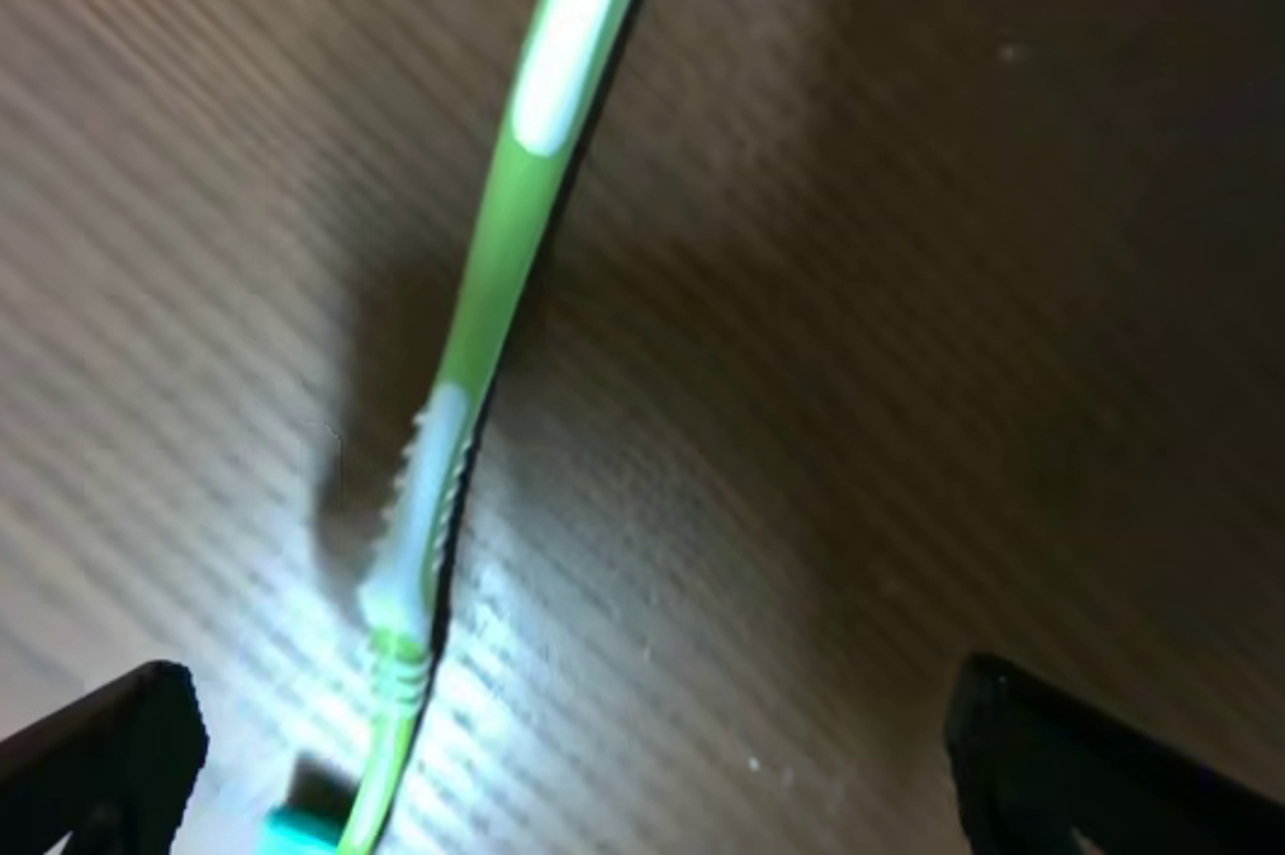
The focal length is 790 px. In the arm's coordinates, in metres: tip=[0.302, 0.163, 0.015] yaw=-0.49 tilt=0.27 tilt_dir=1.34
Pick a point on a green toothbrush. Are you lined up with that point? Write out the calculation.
Green toothbrush: pixel (556, 71)
Where the gripper would land: (561, 611)
Gap right in the image ≈ -0.001 m
Gap up in the image ≈ 0.076 m
Image right, in the arm's axes = (cos(yaw), sin(yaw)) = (cos(-0.49), sin(-0.49)) = (0.882, -0.471)
Image up, in the arm's axes = (-sin(yaw), cos(yaw)) = (0.471, 0.882)
Move = gap right × image right + gap up × image up = -0.001 × (0.882, -0.471) + 0.076 × (0.471, 0.882) = (0.035, 0.068) m
New position = tip + move = (0.302, 0.163) + (0.035, 0.068) = (0.337, 0.231) m
Distance to move = √(0.035² + 0.068²) = 0.076 m
Lined up (within 0.02 m)? 0.076 ≥ 0.02, so no
